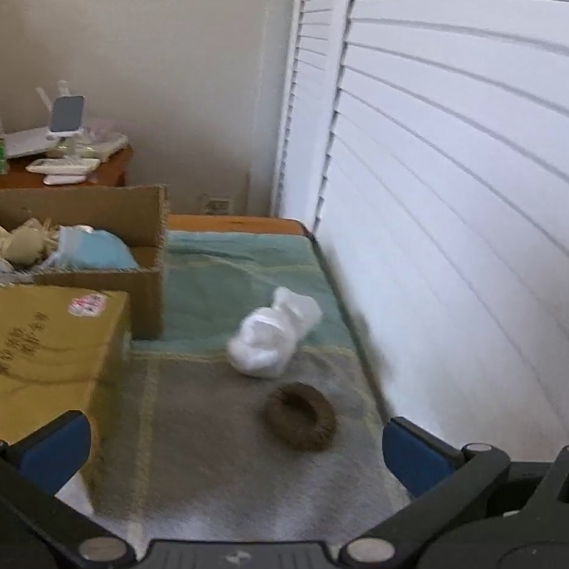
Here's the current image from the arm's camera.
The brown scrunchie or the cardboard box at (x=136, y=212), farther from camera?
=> the cardboard box
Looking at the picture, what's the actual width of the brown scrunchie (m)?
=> approx. 0.045 m
